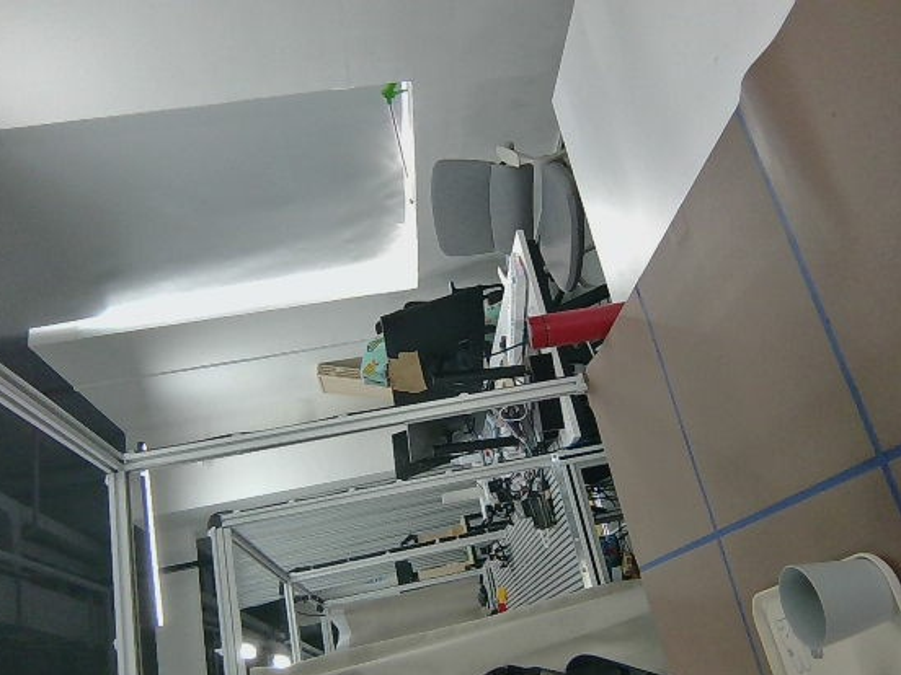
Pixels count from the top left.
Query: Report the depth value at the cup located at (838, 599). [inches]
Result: 26.2
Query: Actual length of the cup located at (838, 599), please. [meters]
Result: 0.097
